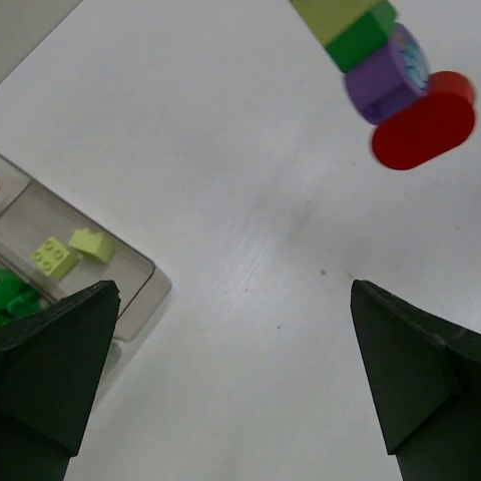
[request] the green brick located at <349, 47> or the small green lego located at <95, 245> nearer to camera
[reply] The green brick.
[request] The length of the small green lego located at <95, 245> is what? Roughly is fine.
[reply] About 4cm.
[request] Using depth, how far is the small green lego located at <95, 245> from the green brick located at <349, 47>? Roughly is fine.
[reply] About 29cm.
